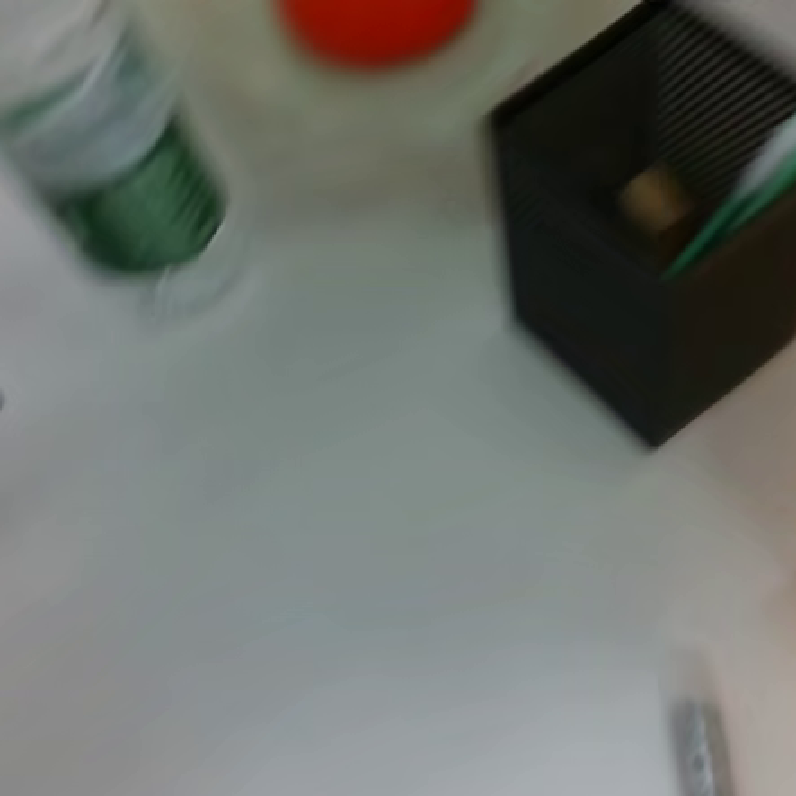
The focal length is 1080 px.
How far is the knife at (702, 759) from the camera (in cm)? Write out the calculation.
Physical size ≈ 1.4 cm
Opposite edges: (678, 763), (727, 755)
Size in pixels = sqrt((727 - 678)^2 + (763 - 755)^2) = 50 px
Depth = focal length * physical size / size in pixels = 1080 * 1.4 / 50 = 30.2 cm
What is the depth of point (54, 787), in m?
0.332
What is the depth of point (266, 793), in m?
0.324
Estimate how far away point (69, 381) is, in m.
0.392
